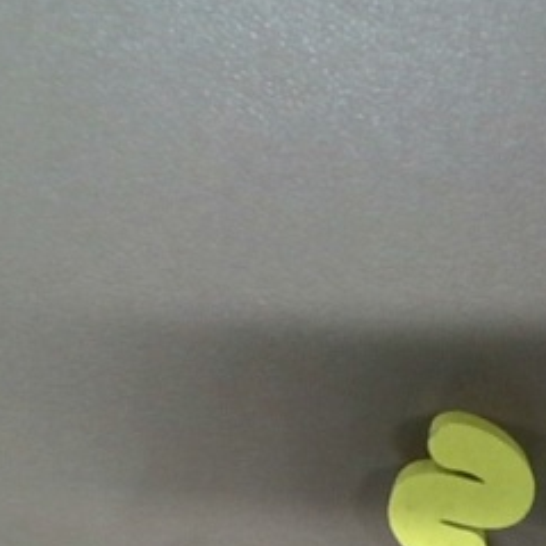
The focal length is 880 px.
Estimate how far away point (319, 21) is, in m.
0.141
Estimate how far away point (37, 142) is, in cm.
14.8
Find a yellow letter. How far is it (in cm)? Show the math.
Pixel: (474, 485)
Opposite edges: (413, 465), (507, 525)
Size in pixels = √((507 − 413)² + (525 − 465)²) = 112 px
Actual size ≈ 1.8 cm
Distance = focal length × actual size / size in pixels = 880 × 1.8 / 112 = 14.1 cm
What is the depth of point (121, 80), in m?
0.145
